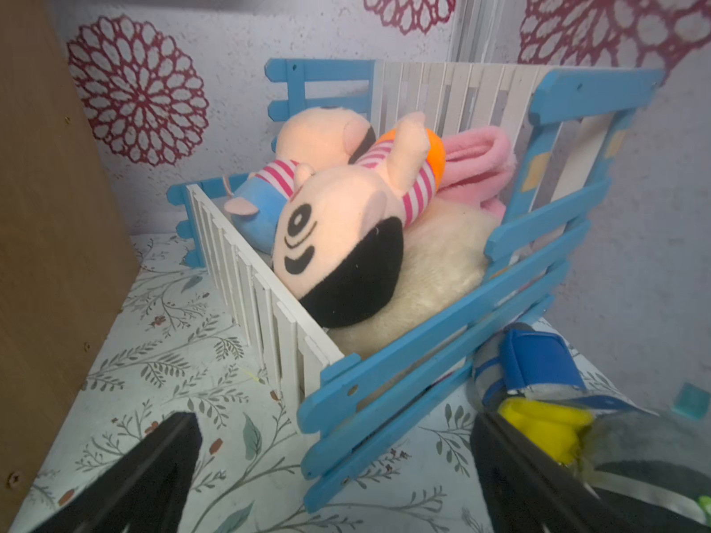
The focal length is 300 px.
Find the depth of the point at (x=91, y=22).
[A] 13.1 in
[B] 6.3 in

A

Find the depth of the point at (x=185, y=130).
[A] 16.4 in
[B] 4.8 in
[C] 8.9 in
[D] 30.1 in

A

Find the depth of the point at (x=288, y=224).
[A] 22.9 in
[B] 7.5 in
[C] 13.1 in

B

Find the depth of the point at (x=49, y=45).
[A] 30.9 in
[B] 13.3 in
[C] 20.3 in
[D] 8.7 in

D

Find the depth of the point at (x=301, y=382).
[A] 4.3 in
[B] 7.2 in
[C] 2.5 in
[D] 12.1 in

B

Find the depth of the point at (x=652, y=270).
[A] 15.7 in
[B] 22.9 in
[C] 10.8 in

C

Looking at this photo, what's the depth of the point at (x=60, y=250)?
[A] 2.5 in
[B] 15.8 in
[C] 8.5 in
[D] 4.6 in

C

